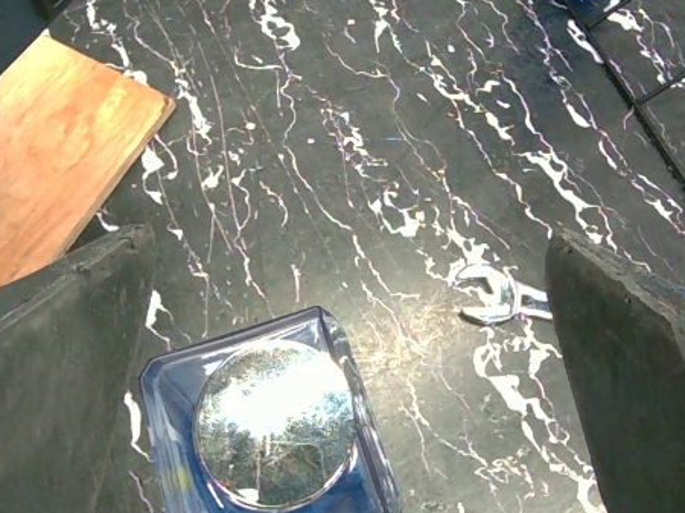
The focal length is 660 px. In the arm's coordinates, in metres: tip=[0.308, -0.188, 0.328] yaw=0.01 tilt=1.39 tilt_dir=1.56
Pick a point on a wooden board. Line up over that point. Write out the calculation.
Wooden board: at (8, 184)
Where the gripper would land: (296, 431)
Offset right in the picture ≈ -0.211 m
Offset up in the picture ≈ 0.157 m
Picture right, in the arm's axes = (cos(yaw), sin(yaw)) = (cos(0.01), sin(0.01)) = (1.000, 0.010)
Picture up, in the arm's axes = (-sin(yaw), cos(yaw)) = (-0.010, 1.000)
Move = offset right · picture right + offset up · picture up = -0.211 · (1.000, 0.010) + 0.157 · (-0.010, 1.000) = (-0.213, 0.155) m
Goal = tip + move = (0.308, -0.188) + (-0.213, 0.155) = (0.095, -0.033) m
Length of the move = √((-0.213)² + 0.155²) = 0.263 m
Lined up already (within 0.02 m)? 0.263 ≥ 0.02, so no
